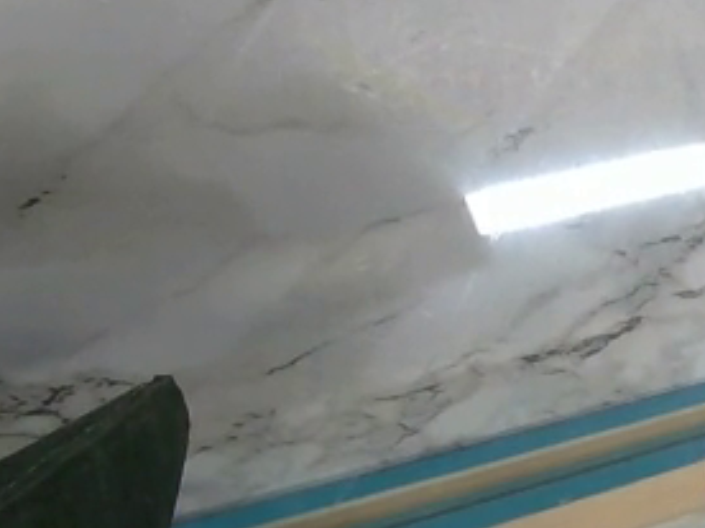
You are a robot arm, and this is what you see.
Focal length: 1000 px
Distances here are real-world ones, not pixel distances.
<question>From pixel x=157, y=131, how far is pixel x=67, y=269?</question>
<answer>2.6cm</answer>
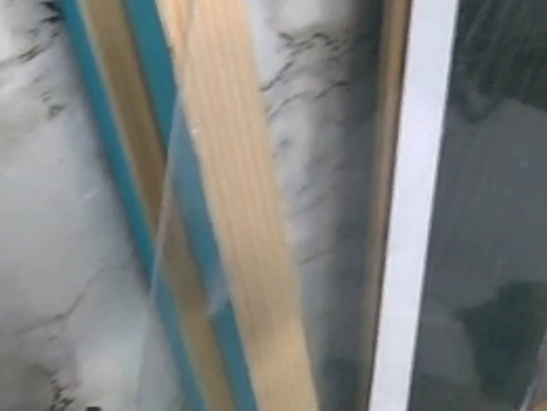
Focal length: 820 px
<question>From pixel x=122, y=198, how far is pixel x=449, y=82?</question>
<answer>8.6cm</answer>
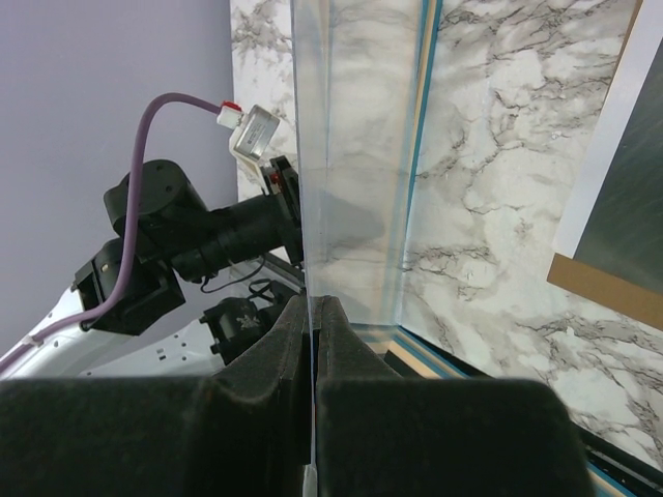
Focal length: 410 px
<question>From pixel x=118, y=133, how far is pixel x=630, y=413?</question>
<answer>76.0cm</answer>
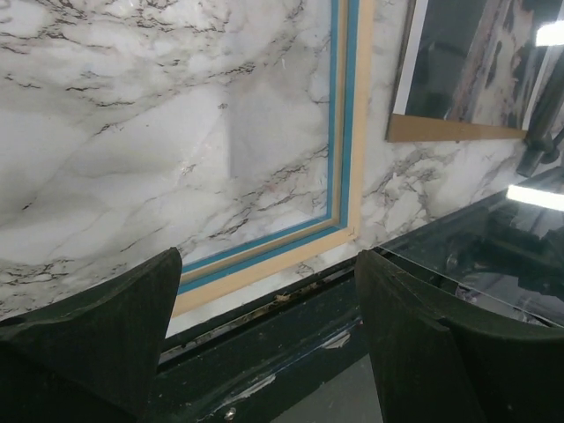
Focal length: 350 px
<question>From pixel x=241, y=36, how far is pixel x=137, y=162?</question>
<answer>9.4cm</answer>
